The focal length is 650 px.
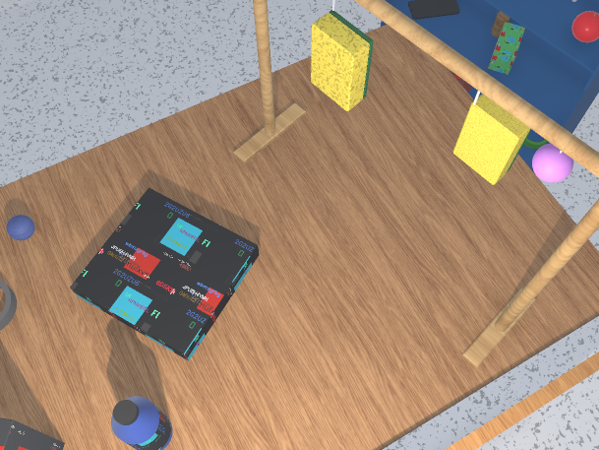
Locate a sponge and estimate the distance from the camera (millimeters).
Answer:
(490,139), 743 millimeters

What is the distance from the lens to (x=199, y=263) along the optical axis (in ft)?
3.495

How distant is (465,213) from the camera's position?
1151 mm

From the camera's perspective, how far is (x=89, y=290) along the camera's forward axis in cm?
104.5

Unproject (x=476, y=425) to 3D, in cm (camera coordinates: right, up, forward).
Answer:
(47.5, -53.9, 172.2)

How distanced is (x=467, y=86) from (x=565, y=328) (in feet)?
4.249

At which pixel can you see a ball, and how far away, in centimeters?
(552, 163), 67.3 centimeters

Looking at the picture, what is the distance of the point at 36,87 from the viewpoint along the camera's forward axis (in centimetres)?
223.4

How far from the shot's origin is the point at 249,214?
3.780 feet

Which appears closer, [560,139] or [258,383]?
[560,139]

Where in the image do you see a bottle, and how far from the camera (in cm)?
[142, 424], 85.9 cm

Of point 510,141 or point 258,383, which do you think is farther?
point 258,383

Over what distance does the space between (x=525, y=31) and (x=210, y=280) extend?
1.400 m

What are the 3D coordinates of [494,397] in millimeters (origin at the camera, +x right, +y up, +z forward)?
(533, -472, 1755)

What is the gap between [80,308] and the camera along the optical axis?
1.076 m

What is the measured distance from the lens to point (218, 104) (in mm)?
1259

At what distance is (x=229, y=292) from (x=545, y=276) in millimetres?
493

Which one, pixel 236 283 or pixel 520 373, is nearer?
pixel 236 283

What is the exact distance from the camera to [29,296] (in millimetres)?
1086

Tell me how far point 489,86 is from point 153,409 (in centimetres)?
59.6
